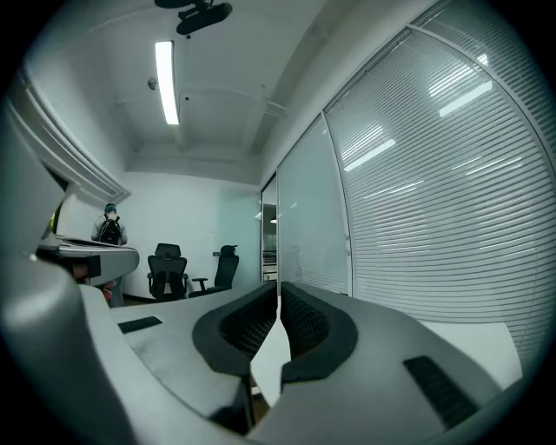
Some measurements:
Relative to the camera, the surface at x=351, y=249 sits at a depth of 0.76 m.
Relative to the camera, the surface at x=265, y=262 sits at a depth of 2.63 m.
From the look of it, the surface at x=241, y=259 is 2.45 m from the camera.
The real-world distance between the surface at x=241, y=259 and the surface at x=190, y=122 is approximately 2.92 m.
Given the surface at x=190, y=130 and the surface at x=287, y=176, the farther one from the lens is the surface at x=190, y=130.
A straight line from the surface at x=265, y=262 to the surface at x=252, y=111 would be 2.83 m long.
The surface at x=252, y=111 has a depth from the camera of 1.84 m.
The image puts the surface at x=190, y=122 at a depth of 1.94 m.
